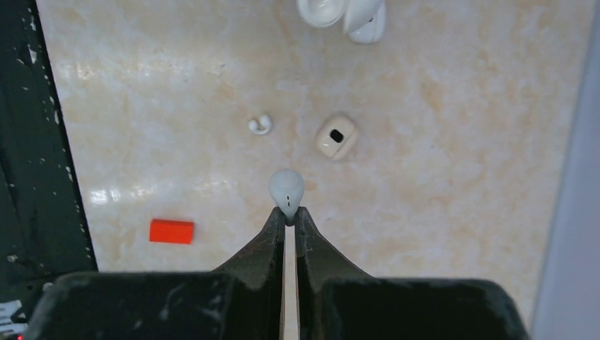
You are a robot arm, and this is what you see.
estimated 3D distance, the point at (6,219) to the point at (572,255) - 32.7in
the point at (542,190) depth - 19.7in
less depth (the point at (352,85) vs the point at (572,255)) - the point at (352,85)
